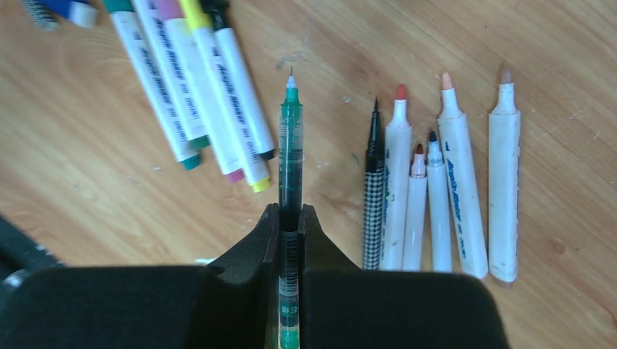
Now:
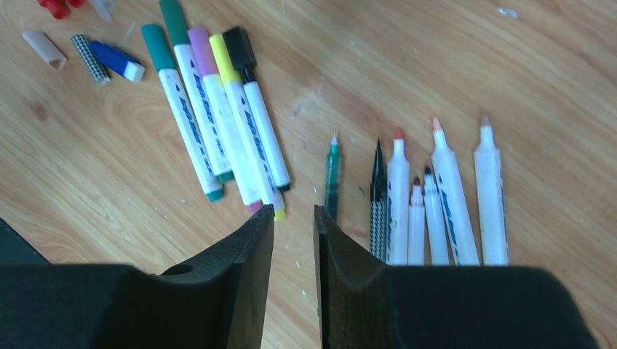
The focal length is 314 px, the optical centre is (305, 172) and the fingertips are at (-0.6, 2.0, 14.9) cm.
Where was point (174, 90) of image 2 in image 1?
[133, 39]
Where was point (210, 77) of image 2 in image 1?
[174, 22]
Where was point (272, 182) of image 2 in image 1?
[253, 148]
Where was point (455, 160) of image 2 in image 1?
[466, 125]
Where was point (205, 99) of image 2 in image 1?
[170, 50]
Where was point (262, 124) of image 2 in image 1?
[240, 81]
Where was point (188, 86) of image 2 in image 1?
[149, 33]
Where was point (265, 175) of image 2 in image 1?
[244, 141]
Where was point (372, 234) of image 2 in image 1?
[367, 208]
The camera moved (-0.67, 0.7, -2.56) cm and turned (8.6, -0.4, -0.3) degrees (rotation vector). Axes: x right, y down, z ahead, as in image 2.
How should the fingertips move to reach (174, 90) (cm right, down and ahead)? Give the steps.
In image 1: (133, 39)
Lens distortion: small
With the camera's turn undone = (133, 39) rotated by (-8.6, 0.4, 0.3) degrees = (145, 91)
Disparity in x = 145 - 174 = -29 px
Pixels from centre = 145 - 305 = -160 px
Depth = (focal length × move right - pixels from centre × move ahead) / disparity = (314 × (-0.67) - (-160) × (-2.56)) / (-29) = (-210.38 - 409.6) / (-29) = -619.98 / (-29) = 21.4 cm
Right of the camera = (x - centre x) × depth / focal length = (174 - 305) × 21.4 / 314 = -8.9 cm
Down from the camera = (y - centre y) × depth / focal length = (90 - 172) × 21.4 / 314 = -5.6 cm
Offset = (right, down, depth) - fingertips = (-8.9, -5.6, 21.4) - (-0.6, 2.0, 14.9) = (-8.3, -7.6, 6.5) cm
If I closed now, would that point be between the fingertips? no
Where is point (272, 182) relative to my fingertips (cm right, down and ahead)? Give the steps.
In image 1: (253, 148)
Lens distortion: small
With the camera's turn undone = (253, 148) rotated by (-8.6, 0.4, 0.3) degrees = (255, 195)
Disparity in x = 255 - 272 = -17 px
Pixels from centre = 255 - 305 = -50 px
Depth = (focal length × move right - pixels from centre × move ahead) / disparity = (314 × (-0.67) - (-50) × (-2.56)) / (-17) = (-210.38 - 128) / (-17) = -338.38 / (-17) = 19.9 cm
Right of the camera = (x - centre x) × depth / focal length = (272 - 305) × 19.9 / 314 = -2.1 cm
Down from the camera = (y - centre y) × depth / focal length = (182 - 172) × 19.9 / 314 = 0.6 cm
Offset = (right, down, depth) - fingertips = (-2.1, 0.6, 19.9) - (-0.6, 2.0, 14.9) = (-1.5, -1.4, 5.0) cm
If I closed now, would that point be between the fingertips? no
